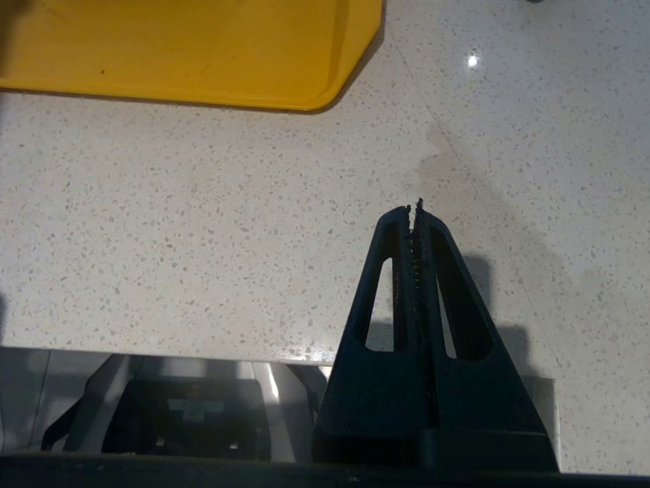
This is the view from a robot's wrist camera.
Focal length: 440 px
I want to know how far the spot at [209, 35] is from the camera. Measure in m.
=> 0.356 m
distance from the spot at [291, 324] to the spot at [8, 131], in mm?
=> 256 mm
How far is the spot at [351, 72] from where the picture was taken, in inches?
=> 13.2 in
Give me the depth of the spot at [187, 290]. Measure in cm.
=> 31.5 cm
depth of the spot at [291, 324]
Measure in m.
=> 0.305 m
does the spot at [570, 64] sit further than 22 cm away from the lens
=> yes
